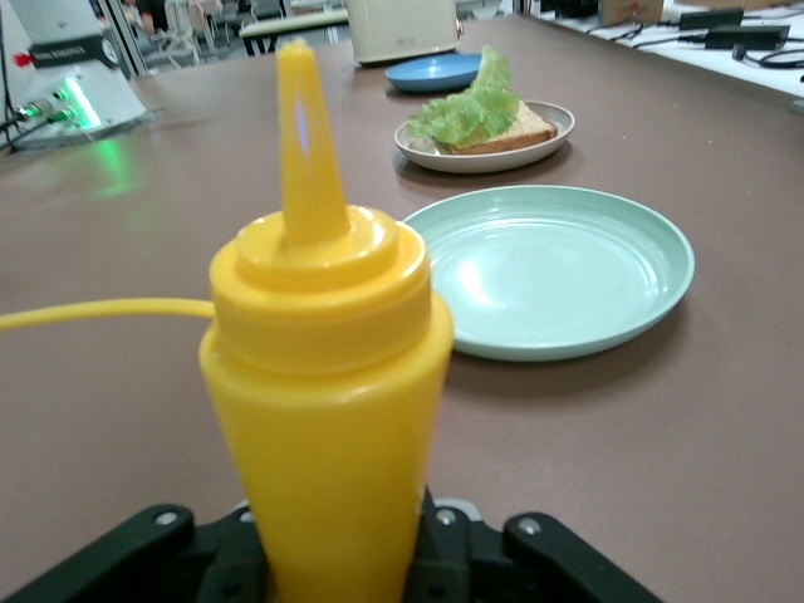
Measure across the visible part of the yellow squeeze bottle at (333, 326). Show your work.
True size: about 4.1 cm
Edge pixels: (215, 312), (451, 341)
Apparent size = sqrt((451 - 215)^2 + (341 - 312)^2) = 238 px
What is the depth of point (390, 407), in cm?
8.0
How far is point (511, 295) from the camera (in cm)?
31.3
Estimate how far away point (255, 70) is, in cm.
122.8
